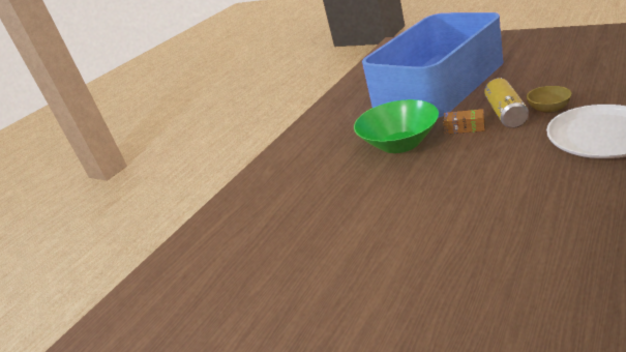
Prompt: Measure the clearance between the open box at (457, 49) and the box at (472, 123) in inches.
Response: 2 inches

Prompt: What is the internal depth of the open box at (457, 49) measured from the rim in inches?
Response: 4 inches

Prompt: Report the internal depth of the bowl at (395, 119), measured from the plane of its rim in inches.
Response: 2 inches

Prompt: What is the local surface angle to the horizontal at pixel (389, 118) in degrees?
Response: 51°

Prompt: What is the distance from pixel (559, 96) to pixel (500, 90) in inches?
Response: 5 inches

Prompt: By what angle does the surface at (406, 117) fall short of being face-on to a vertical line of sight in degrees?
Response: 50°

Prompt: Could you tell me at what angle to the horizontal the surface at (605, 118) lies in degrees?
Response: 2°

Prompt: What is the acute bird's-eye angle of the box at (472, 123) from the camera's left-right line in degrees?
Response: 17°

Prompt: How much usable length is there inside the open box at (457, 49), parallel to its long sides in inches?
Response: 12 inches

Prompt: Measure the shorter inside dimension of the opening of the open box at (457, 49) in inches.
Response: 7 inches

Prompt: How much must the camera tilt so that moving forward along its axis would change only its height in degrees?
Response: 59°

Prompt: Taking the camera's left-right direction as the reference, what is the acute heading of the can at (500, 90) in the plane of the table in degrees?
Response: 87°

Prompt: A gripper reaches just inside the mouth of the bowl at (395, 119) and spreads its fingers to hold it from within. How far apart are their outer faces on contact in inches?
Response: 7 inches

